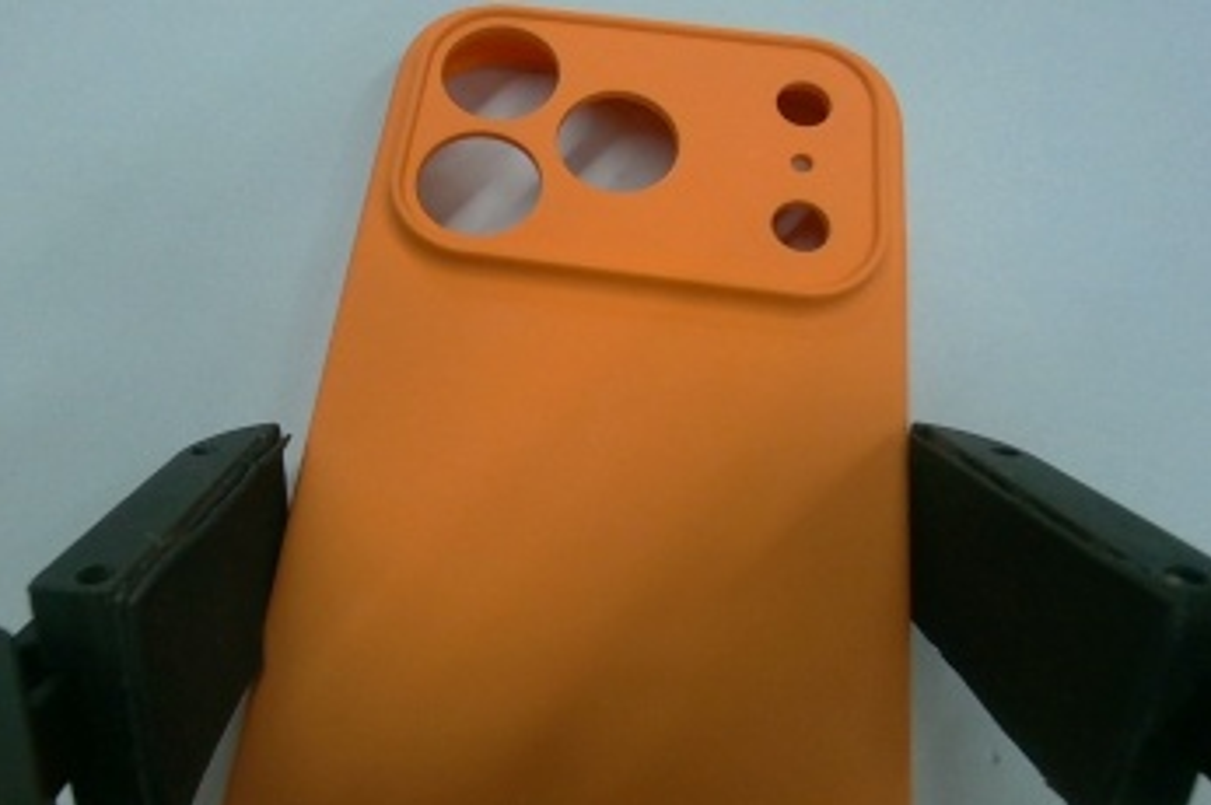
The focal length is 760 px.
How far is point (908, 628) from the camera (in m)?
0.081
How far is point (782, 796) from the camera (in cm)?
7.6
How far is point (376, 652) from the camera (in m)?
0.080
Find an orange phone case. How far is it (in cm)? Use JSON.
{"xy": [586, 635], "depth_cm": 8.0}
